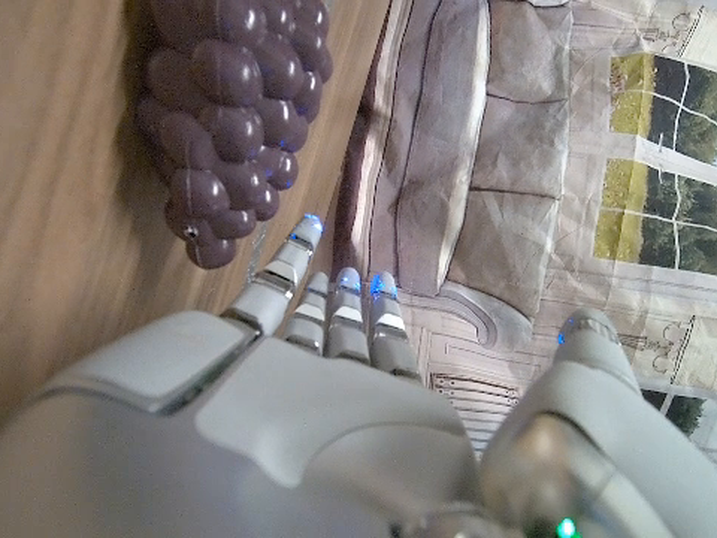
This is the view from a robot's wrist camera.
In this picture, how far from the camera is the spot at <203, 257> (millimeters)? 151 mm
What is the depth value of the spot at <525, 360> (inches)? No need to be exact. 22 in
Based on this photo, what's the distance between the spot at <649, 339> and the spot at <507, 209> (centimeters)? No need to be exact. 30 cm
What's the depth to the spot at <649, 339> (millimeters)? 491 mm
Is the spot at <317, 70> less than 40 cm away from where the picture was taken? yep
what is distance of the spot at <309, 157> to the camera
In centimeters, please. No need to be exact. 37 cm
